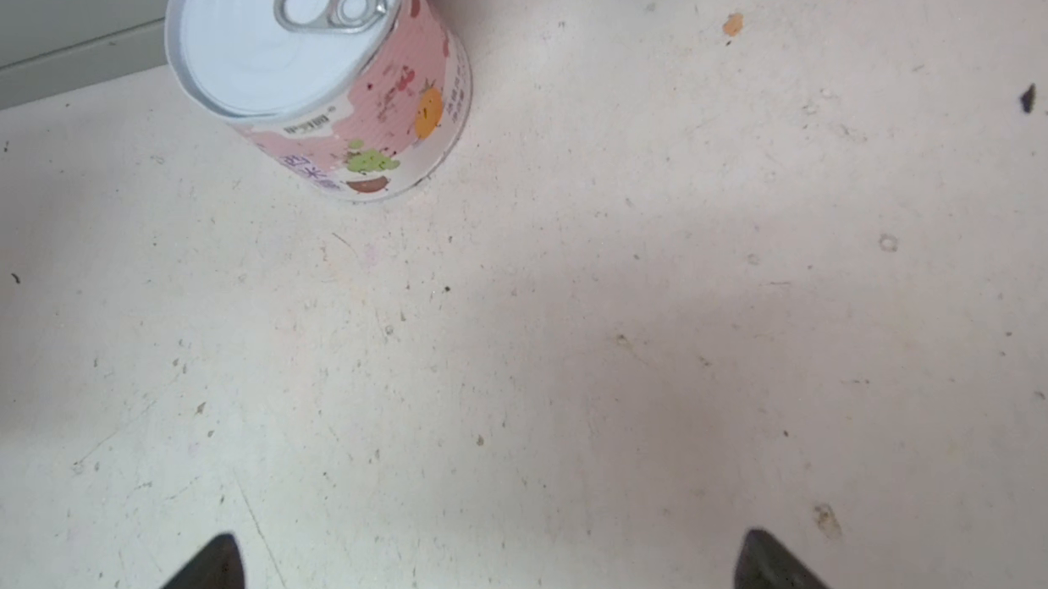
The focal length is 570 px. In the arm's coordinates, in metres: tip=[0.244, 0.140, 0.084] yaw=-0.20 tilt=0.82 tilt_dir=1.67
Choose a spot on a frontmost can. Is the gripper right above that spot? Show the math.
Frontmost can: pixel (306, 38)
Spot straight below the gripper: (551, 508)
Offset right in the image ≈ -0.051 m
Offset up in the image ≈ 0.114 m
Image right, in the arm's axes = (cos(yaw), sin(yaw)) = (cos(-0.20), sin(-0.20)) = (0.980, -0.199)
Image up, in the arm's axes = (-sin(yaw), cos(yaw)) = (0.199, 0.980)
Move = offset right × image right + offset up × image up = -0.051 × (0.980, -0.199) + 0.114 × (0.199, 0.980) = (-0.027, 0.122) m
Target = tip + move = (0.244, 0.140) + (-0.027, 0.122) = (0.217, 0.262) m
Length of the move = √((-0.027)² + 0.122²) = 0.125 m
Lined up (within 0.02 m)? 0.125 ≥ 0.02, so no
